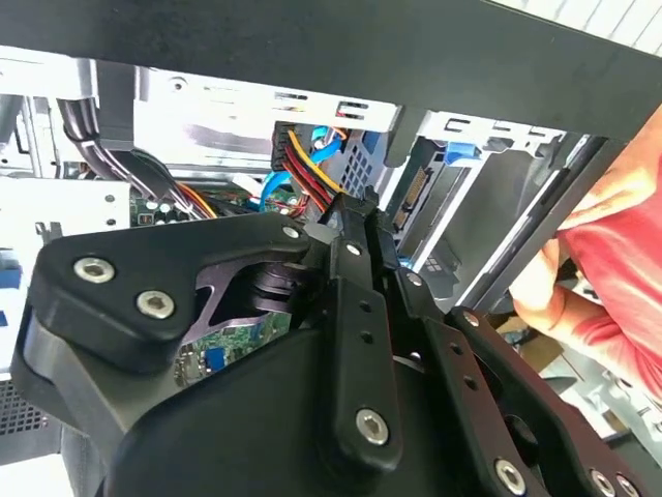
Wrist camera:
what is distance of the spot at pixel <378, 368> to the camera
About 78 millimeters
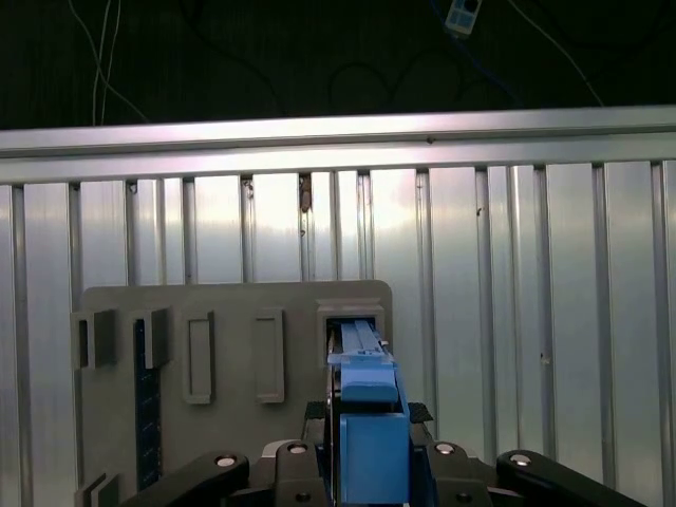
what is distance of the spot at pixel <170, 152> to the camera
About 287 millimeters
